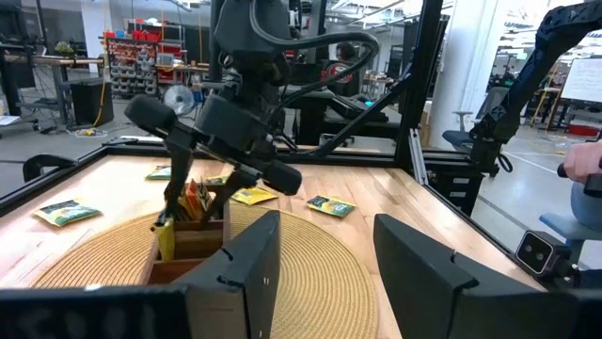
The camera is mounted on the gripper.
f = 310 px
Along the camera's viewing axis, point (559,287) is 35.8 cm out.
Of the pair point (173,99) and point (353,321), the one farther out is point (173,99).
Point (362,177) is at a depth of 65.0 cm.
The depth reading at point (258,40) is 27.1 cm.
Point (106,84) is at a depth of 344.8 cm.
